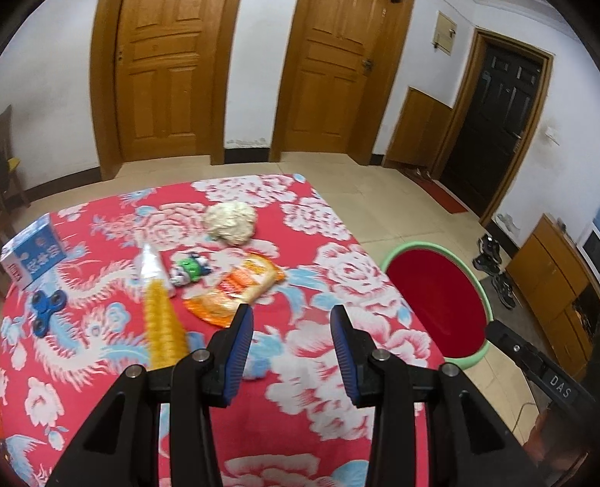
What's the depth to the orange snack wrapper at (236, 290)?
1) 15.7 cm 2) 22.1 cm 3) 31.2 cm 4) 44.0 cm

2)

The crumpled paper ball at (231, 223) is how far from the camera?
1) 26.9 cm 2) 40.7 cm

1)

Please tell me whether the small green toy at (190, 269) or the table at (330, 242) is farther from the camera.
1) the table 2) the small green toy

1)

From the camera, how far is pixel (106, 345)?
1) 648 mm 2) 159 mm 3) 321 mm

2)

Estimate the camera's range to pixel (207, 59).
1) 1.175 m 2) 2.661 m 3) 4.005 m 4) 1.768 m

1)

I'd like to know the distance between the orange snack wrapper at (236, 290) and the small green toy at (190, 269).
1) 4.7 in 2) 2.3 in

2)

